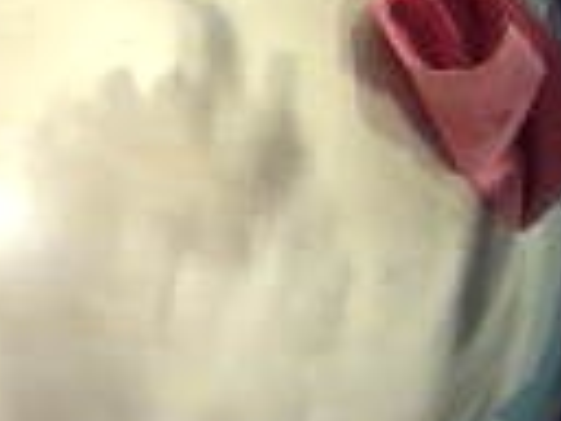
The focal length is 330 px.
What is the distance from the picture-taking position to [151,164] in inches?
6.59

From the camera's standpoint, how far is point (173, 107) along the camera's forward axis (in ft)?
0.56

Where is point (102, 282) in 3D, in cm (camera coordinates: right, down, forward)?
(-8.9, 4.1, 16.3)

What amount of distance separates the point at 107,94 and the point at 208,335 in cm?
14.9

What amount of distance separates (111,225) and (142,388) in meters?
0.11

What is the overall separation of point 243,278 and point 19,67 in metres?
0.17

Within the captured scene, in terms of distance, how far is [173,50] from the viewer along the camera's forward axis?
0.17 meters

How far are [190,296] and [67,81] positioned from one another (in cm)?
13.7

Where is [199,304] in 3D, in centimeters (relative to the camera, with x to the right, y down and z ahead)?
(-4.2, 5.3, 19.2)

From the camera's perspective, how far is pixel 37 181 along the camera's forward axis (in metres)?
0.14

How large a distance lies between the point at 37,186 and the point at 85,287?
64mm

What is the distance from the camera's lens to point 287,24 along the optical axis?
200 millimetres

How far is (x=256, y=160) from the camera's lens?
196mm

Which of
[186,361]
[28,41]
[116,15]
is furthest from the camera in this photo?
[186,361]

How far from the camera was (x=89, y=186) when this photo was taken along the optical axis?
15.3 centimetres

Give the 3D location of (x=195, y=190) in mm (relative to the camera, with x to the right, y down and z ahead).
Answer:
(-44, -10, 181)

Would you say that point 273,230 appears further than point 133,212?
Yes

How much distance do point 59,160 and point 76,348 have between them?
0.11m

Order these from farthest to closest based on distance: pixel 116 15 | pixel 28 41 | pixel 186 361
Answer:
pixel 186 361 > pixel 116 15 > pixel 28 41

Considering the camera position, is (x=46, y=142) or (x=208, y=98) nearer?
(x=46, y=142)

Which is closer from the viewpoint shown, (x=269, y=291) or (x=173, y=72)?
(x=173, y=72)

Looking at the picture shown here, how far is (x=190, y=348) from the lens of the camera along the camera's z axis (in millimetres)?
194

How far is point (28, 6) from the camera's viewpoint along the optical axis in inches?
4.95
